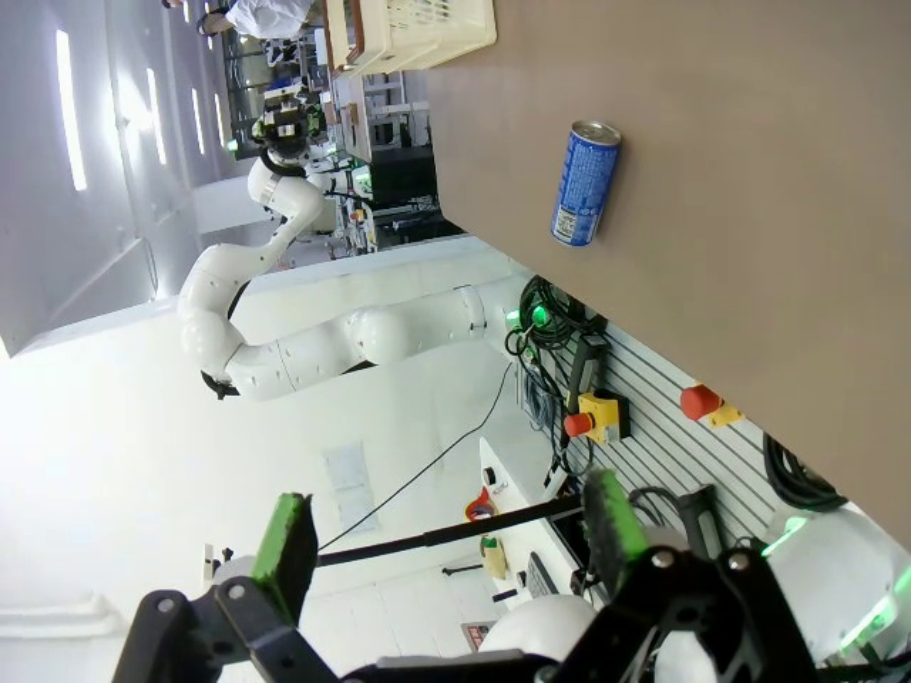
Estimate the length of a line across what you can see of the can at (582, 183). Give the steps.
Physical size ≈ 5.2 cm
Opposite edges: (561, 178), (610, 190)
Size in pixels = √((610 − 561)² + (190 − 178)²) = 50 px
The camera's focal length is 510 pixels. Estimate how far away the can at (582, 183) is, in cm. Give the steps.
Depth = focal length × physical size / size in pixels = 510 × 5.2 / 50 = 53.0 cm
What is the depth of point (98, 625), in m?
2.089
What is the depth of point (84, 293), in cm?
244.3
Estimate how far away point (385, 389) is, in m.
2.118
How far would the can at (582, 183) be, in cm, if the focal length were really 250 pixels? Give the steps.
Depth = focal length × physical size / size in pixels = 250 × 5.2 / 50 = 26.0 cm
